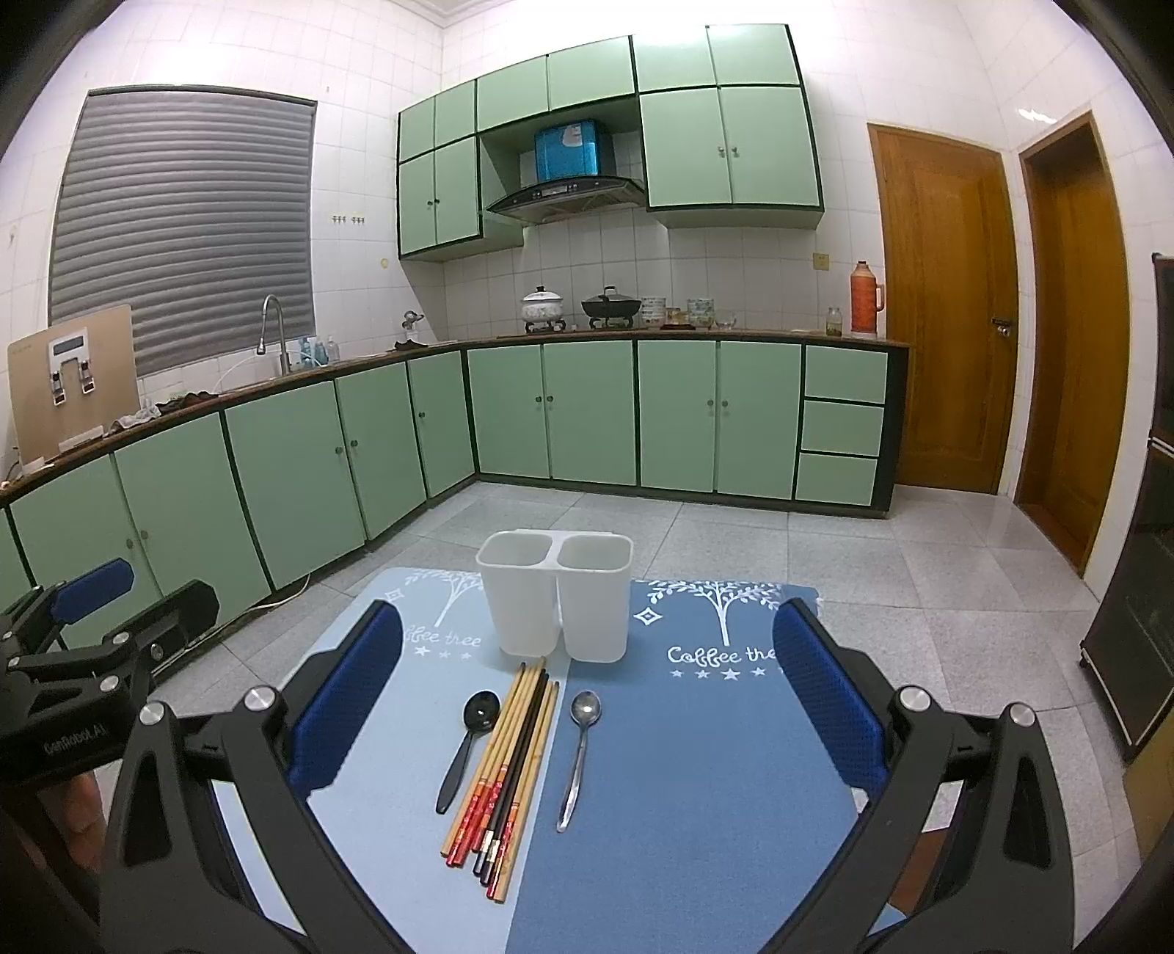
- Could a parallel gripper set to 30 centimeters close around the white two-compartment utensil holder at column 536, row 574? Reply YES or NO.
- YES
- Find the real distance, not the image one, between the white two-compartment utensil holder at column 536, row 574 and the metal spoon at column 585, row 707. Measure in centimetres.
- 13.6 centimeters
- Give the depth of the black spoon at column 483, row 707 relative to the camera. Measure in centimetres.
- 38.0 centimeters
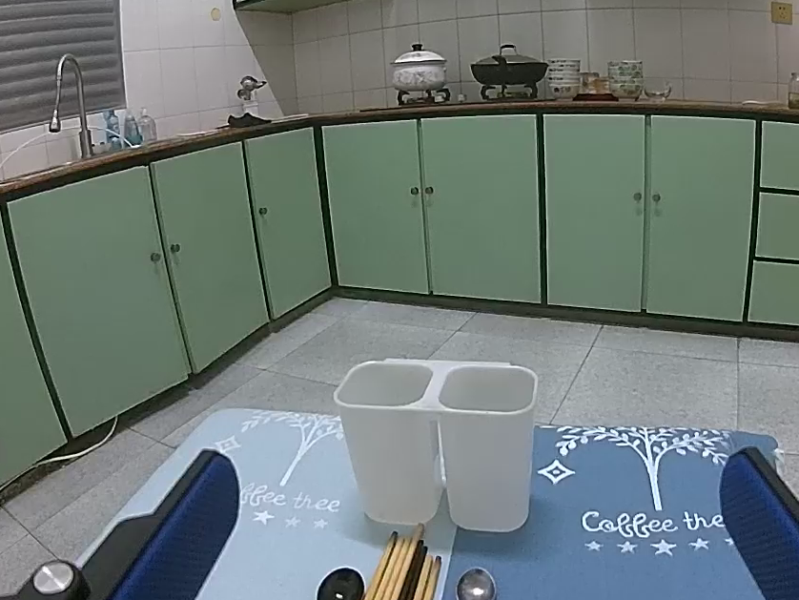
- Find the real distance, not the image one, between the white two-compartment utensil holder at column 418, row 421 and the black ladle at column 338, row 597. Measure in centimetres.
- 14.6 centimeters
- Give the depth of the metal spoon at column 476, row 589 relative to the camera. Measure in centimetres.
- 38.7 centimeters
